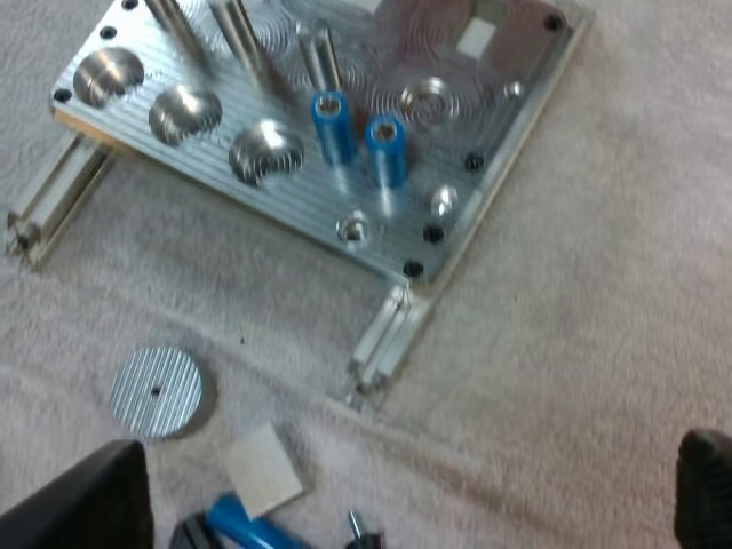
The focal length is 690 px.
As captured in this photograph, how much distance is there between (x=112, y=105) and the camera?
0.391 meters

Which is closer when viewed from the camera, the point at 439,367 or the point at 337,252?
the point at 337,252

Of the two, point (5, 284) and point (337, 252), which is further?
point (5, 284)

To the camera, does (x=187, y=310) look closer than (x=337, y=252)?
No

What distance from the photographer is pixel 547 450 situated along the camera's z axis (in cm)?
38.2

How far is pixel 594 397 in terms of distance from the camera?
15.29 inches

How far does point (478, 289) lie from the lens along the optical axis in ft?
1.342

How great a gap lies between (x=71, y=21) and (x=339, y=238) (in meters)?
0.267

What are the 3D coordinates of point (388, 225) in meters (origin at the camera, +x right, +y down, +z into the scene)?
(0.007, -0.031, 0.362)

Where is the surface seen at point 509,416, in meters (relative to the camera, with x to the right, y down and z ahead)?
(0.075, 0.073, 0.388)

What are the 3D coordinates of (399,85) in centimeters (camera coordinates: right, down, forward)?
(1.4, -10.9, 38.2)

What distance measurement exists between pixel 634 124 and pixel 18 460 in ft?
1.355

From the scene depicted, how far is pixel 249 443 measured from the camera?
355 mm

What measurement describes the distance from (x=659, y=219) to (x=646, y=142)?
50mm

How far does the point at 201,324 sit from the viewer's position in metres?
0.413

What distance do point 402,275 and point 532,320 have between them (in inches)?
3.73

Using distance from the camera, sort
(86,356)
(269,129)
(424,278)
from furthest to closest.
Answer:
1. (86,356)
2. (269,129)
3. (424,278)

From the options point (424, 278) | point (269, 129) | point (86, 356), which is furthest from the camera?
point (86, 356)

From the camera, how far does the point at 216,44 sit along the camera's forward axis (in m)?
0.396

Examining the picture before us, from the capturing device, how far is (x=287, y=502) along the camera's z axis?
384mm

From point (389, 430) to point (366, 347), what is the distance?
0.050 m

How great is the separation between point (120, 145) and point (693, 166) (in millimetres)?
334

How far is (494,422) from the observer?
0.388 m
